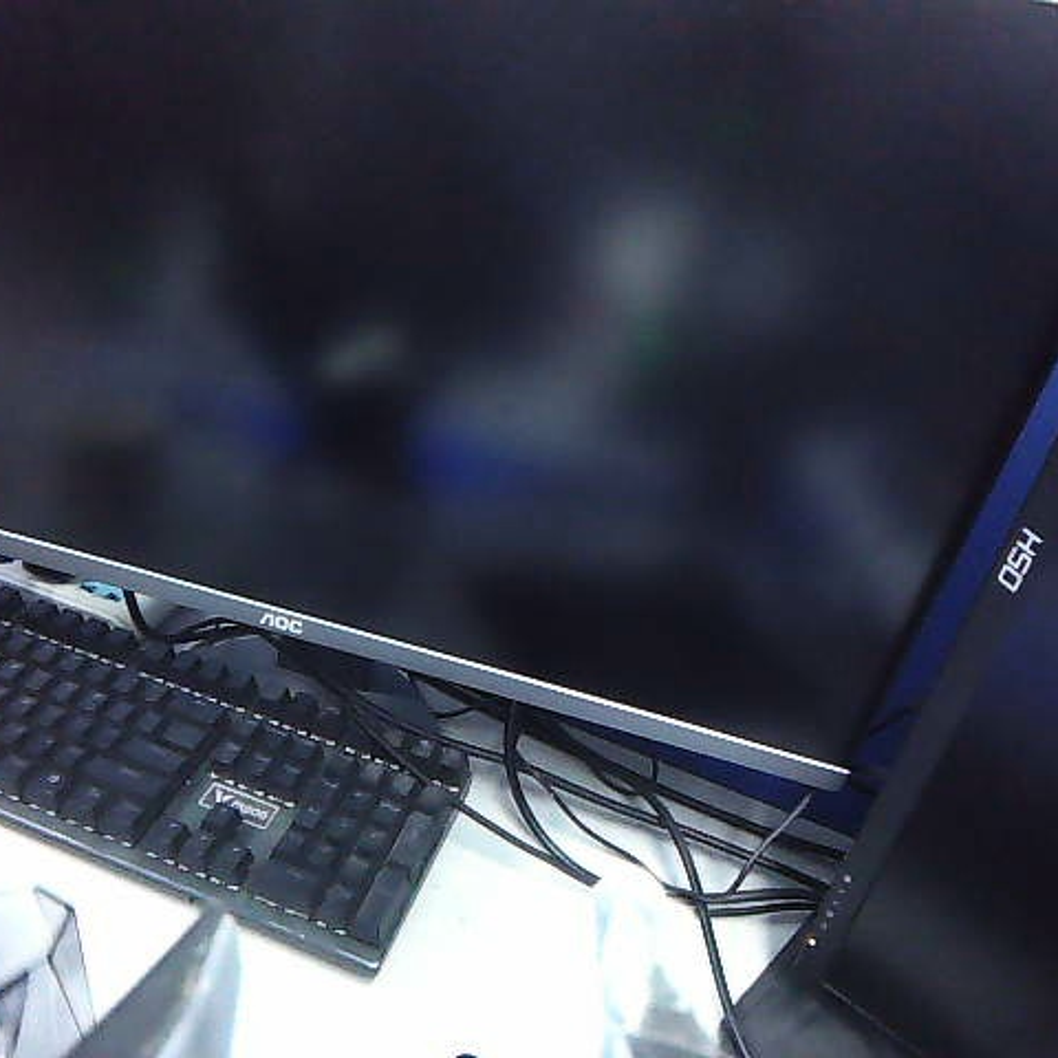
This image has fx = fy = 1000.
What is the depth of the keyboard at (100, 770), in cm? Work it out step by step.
Physical span ≈ 13.6 cm
Edges: (68, 847), (154, 644)
Apparent span = √((154 − 68)² + (847 − 644)²) = 220 px
Distance from the camera = focal length × physical span ÷ apparent span = 1000 × 13.6 ÷ 220 = 61.8 cm
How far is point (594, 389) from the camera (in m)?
0.449
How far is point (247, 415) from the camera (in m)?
0.491
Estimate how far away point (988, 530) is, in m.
0.464
